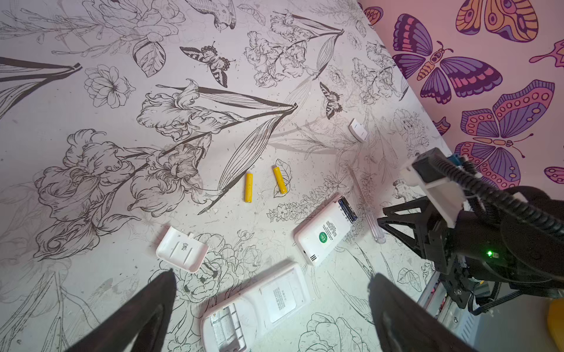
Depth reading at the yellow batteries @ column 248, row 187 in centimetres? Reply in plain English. It's about 30.4 cm away.
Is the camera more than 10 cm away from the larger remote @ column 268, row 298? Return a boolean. True
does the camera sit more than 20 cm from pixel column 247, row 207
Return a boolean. True
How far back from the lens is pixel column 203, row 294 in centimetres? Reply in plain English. Estimated at 24.8 cm.
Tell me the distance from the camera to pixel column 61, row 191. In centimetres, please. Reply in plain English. I'd say 22.4 cm.
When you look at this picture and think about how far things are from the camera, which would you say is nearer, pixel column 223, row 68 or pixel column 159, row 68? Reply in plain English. Pretty sure it's pixel column 159, row 68.
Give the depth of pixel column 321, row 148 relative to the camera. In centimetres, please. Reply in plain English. Depth: 39.7 cm.
